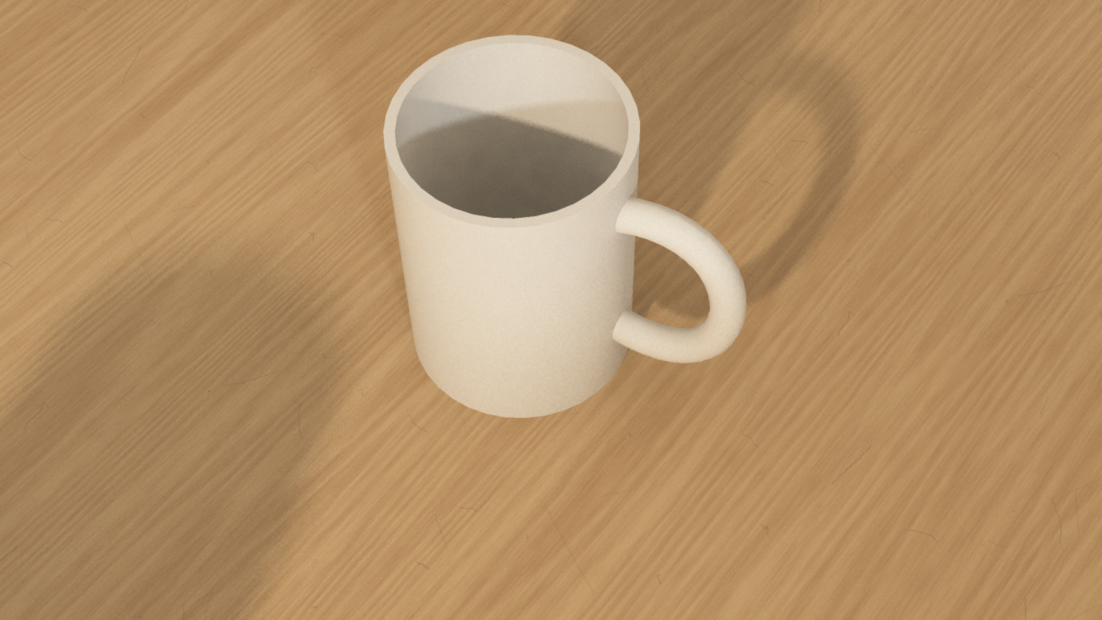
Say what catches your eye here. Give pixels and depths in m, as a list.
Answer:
- mug [547,274]: 0.420 m

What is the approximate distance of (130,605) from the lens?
44.3 centimetres

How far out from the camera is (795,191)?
524 millimetres

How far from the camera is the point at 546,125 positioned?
0.464m

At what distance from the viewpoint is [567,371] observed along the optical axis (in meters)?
0.461

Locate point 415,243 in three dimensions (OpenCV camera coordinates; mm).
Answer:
(-36, -18, 428)

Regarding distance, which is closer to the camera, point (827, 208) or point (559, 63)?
point (559, 63)

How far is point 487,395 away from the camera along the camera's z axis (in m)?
0.468

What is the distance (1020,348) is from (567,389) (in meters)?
0.140

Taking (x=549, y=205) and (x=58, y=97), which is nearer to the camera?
(x=549, y=205)

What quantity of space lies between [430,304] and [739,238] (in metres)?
0.118

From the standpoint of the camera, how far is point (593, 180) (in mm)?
472

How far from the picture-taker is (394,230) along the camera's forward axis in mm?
518

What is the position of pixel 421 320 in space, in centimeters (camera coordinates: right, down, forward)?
(-3.7, 0.3, 46.1)

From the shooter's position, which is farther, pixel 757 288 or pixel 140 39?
pixel 140 39

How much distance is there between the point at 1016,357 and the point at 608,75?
0.157 meters

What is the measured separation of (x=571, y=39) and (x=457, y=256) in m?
0.173

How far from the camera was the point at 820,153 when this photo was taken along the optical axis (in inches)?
21.01
